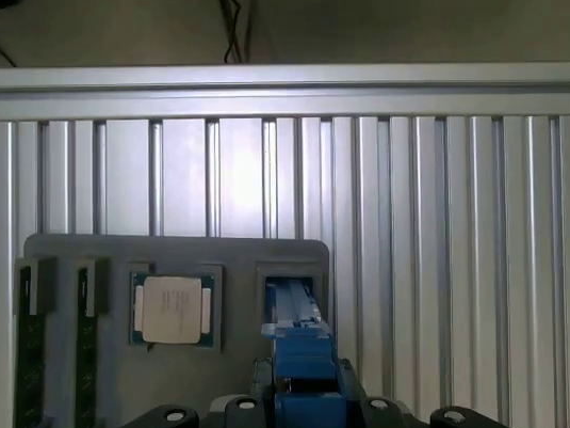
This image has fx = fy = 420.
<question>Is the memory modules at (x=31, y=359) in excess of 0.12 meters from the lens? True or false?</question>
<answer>True</answer>
